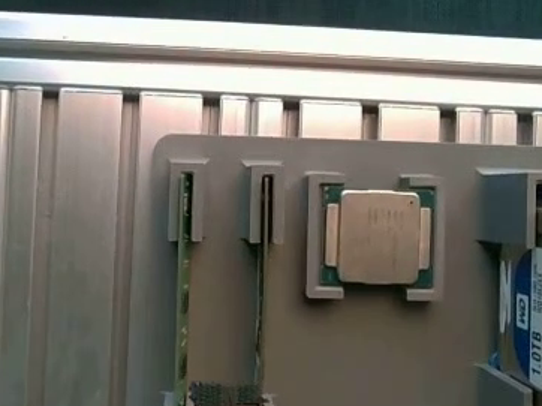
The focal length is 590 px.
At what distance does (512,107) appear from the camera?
1.030 feet

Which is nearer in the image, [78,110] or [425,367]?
[78,110]

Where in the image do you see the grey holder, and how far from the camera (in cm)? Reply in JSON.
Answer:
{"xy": [351, 360], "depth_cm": 29.5}

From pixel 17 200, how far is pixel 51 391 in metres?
0.095

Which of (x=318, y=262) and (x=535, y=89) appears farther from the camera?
(x=535, y=89)

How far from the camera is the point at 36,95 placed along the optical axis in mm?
278

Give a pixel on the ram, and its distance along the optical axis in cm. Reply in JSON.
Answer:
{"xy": [181, 285], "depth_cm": 26.0}

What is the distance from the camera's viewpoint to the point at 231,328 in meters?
0.286

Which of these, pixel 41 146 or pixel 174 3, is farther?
pixel 174 3

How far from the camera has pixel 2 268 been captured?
0.910ft

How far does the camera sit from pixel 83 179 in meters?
0.282

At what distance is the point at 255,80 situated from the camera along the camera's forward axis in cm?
29.5

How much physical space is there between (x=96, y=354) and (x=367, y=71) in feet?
0.645

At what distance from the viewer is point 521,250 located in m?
0.280

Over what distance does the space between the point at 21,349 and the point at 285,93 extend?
181 mm

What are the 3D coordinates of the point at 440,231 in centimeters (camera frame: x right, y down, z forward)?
(7.9, 1.3, 28.8)

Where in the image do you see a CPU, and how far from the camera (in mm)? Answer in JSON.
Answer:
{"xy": [378, 238], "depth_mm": 282}

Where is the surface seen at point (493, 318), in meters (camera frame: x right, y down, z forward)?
(0.108, 0.056, 0.306)

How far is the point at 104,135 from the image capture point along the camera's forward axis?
0.929 feet

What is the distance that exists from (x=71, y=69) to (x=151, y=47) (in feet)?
0.137
